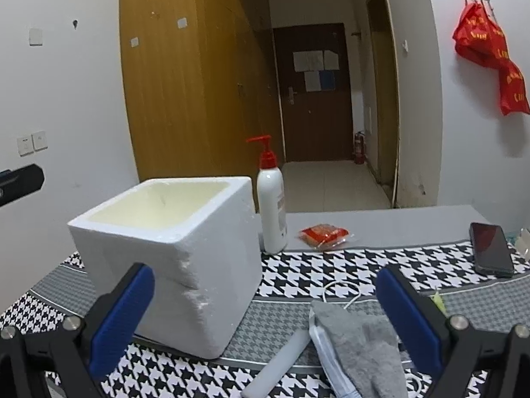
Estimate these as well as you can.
1. If a finger tracing straight across the picture must touch the white foam tube before the grey sock at (368, 350), does it start from the left or right?
Left
2. From the camera's view, which side of the pump bottle at (271, 206) should you push, left or right, to slide it away from the grey sock at (368, 350)?
Right
3. Leaving out the nearer of the white foam tube and the pump bottle at (271, 206) to the camera, is the pump bottle at (271, 206) the one left?
Yes
4. With y measured upward from the image's bottom edge, which of the light blue face mask or the red packet at (325, 234) comes first when sorting by y descending?
The red packet
5. If the pump bottle at (271, 206) and the white foam tube were towed in a line straight toward the camera, would the pump bottle at (271, 206) be in front?
No
